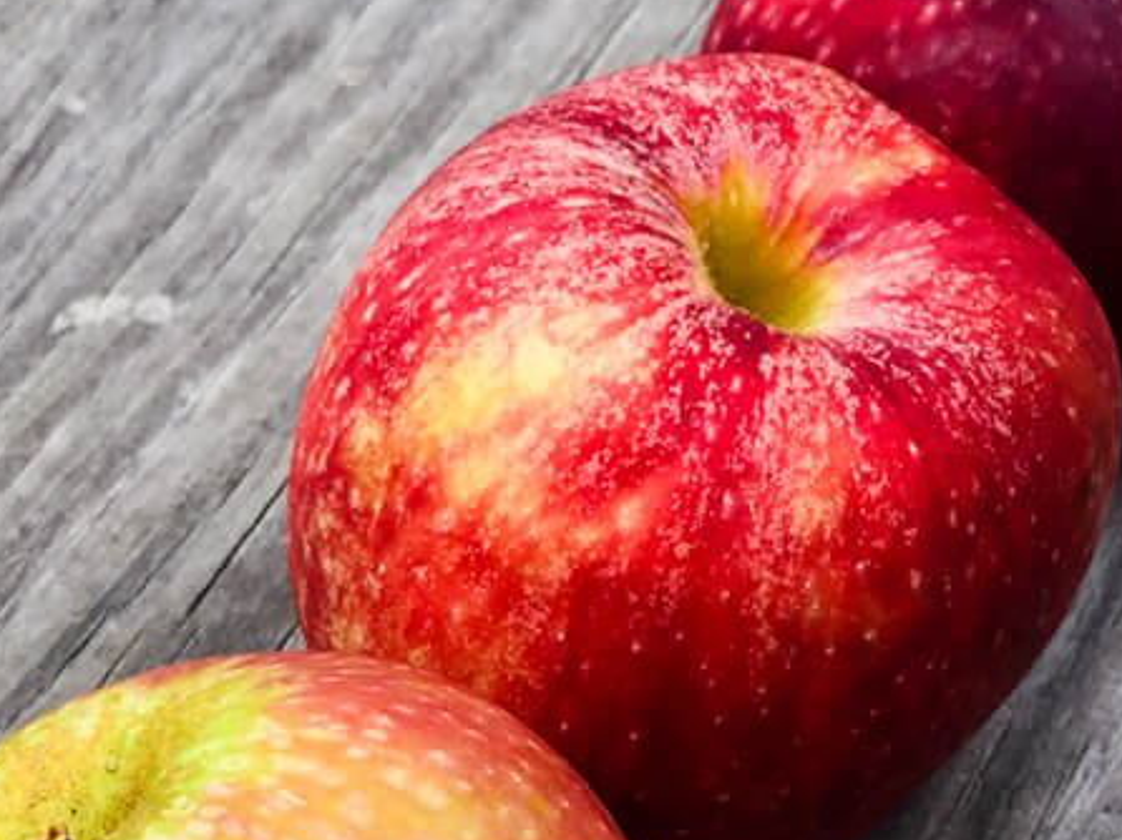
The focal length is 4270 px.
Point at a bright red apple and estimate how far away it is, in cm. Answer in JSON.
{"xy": [710, 453], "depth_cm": 37.7}
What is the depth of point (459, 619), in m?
0.389
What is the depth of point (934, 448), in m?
0.378
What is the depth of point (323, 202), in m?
0.491
